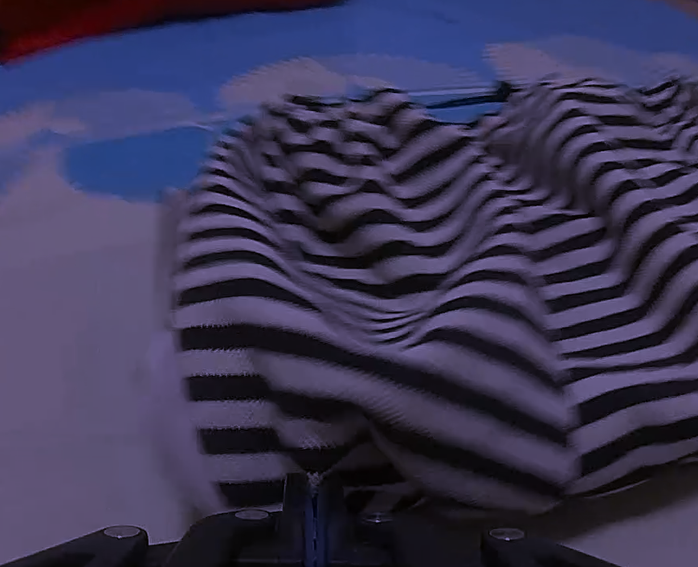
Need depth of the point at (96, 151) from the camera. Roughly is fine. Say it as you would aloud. Four hundred fifty-eight millimetres
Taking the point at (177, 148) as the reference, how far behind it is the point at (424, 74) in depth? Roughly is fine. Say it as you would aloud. One hundred fifty-two millimetres
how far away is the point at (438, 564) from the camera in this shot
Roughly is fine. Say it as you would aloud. Eighty-two millimetres
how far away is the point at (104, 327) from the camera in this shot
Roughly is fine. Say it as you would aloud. Two hundred eighty millimetres
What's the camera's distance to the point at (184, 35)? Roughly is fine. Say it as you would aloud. Seven hundred sixty-four millimetres
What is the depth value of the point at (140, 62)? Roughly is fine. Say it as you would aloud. Six hundred sixty-eight millimetres
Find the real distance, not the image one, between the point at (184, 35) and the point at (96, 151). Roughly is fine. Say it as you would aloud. Three hundred eighty-seven millimetres
